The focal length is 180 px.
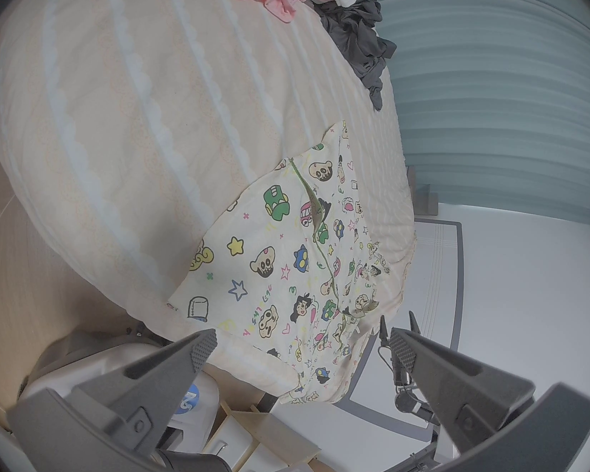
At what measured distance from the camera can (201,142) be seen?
0.17 m

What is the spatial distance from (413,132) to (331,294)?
1499mm

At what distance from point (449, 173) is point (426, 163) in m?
0.22

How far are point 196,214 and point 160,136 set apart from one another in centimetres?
8.5

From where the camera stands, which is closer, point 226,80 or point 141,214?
point 141,214

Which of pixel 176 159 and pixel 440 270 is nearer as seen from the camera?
pixel 176 159

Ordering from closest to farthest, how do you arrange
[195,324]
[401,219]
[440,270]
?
[195,324] < [401,219] < [440,270]

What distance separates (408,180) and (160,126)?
1.70 m

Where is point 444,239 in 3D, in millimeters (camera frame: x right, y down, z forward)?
(1119, 19, 1134)

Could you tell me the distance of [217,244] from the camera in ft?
0.65

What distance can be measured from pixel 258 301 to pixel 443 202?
1956mm

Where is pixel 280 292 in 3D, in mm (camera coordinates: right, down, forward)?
(-23, 89, 281)

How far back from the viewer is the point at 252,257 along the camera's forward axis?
23.4cm

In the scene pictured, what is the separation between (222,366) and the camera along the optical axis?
24.1cm

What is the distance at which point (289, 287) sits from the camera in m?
0.30

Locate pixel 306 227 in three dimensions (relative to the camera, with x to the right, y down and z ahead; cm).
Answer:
(1.9, -1.4, 31.6)

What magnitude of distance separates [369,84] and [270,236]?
63.7 centimetres

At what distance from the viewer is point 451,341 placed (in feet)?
2.19

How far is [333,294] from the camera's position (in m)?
0.43

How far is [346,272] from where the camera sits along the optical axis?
44.9cm

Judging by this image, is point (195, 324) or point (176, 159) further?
point (195, 324)

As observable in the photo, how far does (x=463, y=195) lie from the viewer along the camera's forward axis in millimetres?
1299

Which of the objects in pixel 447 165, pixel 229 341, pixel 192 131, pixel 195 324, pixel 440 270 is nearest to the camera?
pixel 192 131
